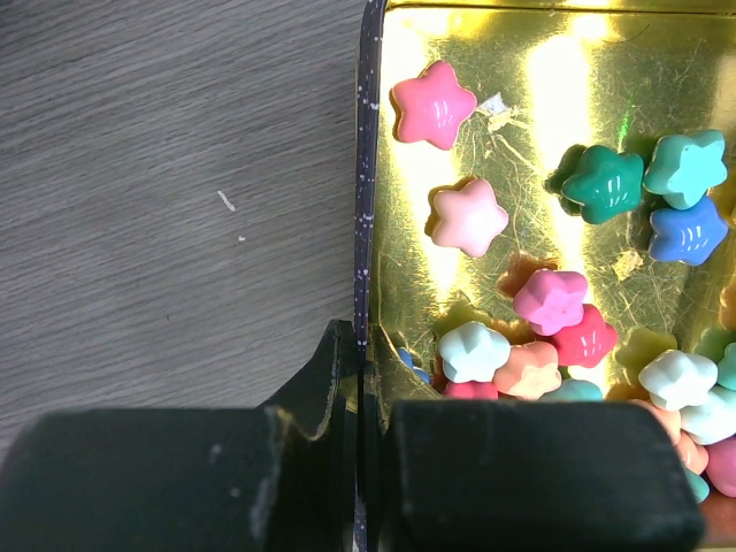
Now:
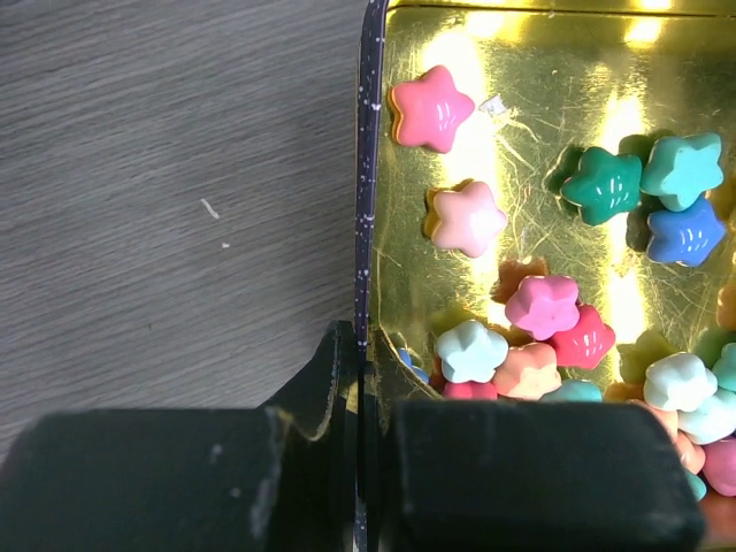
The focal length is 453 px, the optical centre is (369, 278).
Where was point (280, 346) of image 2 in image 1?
[295, 342]
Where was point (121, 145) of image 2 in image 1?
[140, 135]
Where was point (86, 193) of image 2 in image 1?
[107, 184]
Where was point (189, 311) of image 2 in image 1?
[205, 303]
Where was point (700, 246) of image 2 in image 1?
moved
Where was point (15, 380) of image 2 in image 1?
[45, 363]
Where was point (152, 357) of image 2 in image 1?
[170, 347]
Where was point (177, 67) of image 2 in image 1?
[195, 53]
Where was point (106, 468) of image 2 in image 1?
on the gripper
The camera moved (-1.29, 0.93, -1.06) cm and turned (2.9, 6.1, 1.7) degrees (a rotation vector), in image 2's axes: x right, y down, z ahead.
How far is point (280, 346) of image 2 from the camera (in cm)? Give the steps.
In image 1: (295, 342)
Lens distortion: small
Without the rotation = (295, 342) rotated by (-2.9, -6.1, -1.7) degrees = (246, 370)
Parallax in x = 246 - 280 = -34 px
Pixels from centre = 246 - 369 = -123 px
Depth = (focal length · move right - pixels from centre · move ahead) / parallax = (453 · (-1.29) - (-123) · (-1.06)) / (-34) = (-584.37 - 130.38) / (-34) = -714.75 / (-34) = 21.0 cm
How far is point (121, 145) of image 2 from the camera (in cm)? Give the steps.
In image 1: (140, 135)
Lens distortion: small
Without the rotation = (140, 135) rotated by (-2.9, -6.1, -1.7) degrees = (76, 160)
Parallax in x = 76 - 121 = -45 px
Pixels from centre = 76 - 369 = -293 px
Depth = (focal length · move right - pixels from centre · move ahead) / parallax = (453 · (-1.29) - (-293) · (-1.06)) / (-45) = (-584.37 - 310.58) / (-45) = -894.95 / (-45) = 19.9 cm
